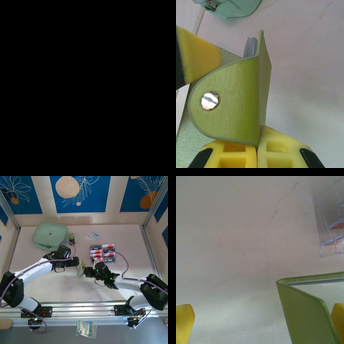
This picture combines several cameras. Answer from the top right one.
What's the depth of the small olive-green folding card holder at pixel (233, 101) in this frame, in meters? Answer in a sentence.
The distance from the camera to the small olive-green folding card holder at pixel (233, 101) is 0.069 m.
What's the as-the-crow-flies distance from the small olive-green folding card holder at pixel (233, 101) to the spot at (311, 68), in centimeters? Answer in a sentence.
Between the small olive-green folding card holder at pixel (233, 101) and the spot at (311, 68), the distance is 14.4 cm.
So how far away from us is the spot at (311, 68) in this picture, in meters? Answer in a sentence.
The spot at (311, 68) appears at a camera distance of 0.184 m.
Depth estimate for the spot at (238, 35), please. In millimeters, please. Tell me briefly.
The depth of the spot at (238, 35) is 342 mm.
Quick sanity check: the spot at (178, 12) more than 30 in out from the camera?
no
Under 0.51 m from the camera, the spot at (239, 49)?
yes
